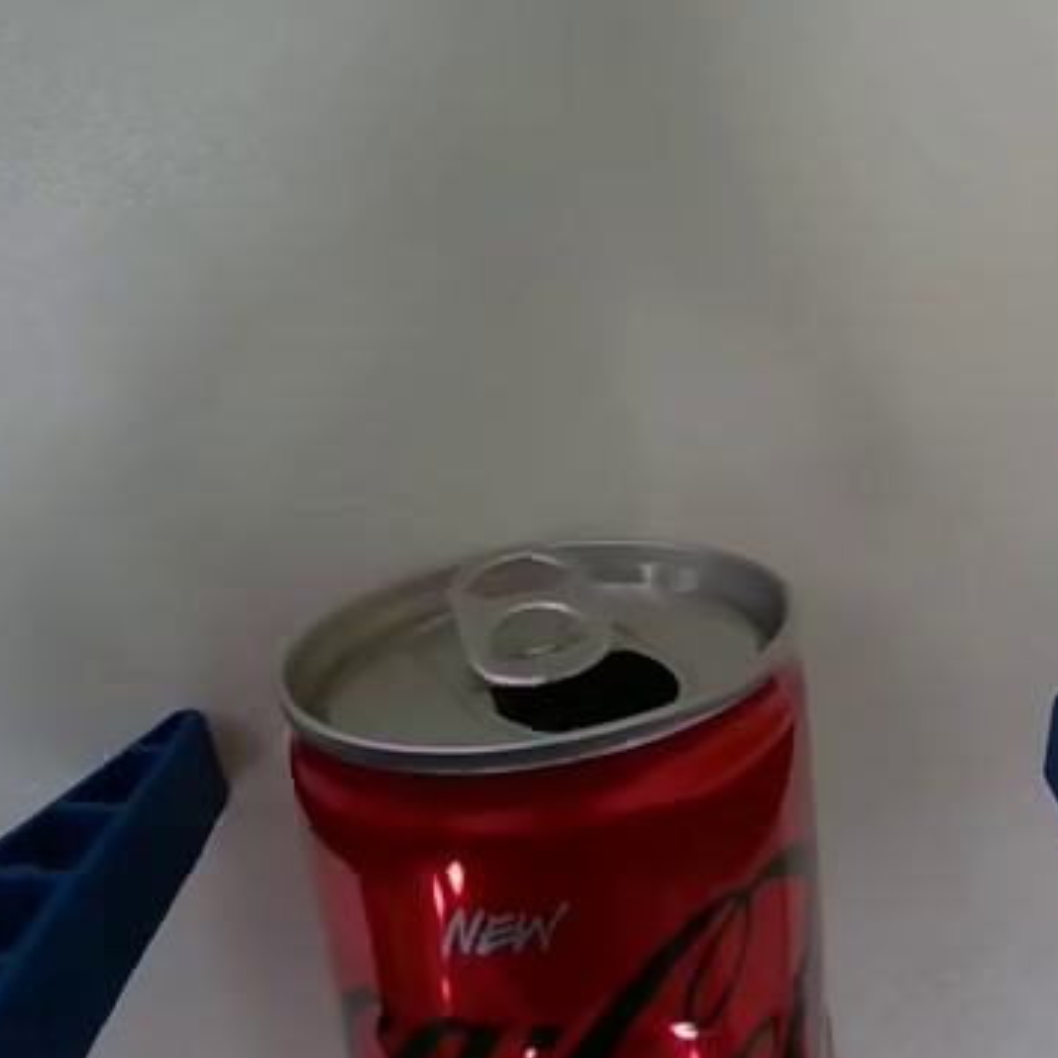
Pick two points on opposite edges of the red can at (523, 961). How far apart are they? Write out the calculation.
Physical size ≈ 4.7 cm
Edge pixels: (338, 978), (817, 935)
Size in the image = √((817 − 338)² + (978 − 935)²) = 481 px
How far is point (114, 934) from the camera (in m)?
0.114
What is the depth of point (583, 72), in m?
0.137
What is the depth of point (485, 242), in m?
0.137
